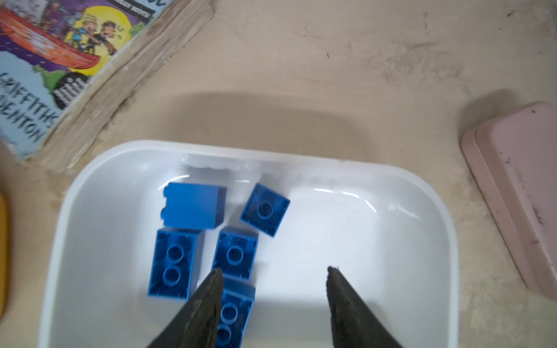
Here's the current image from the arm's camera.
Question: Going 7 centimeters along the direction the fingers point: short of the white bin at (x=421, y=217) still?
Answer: no

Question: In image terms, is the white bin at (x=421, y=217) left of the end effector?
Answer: no

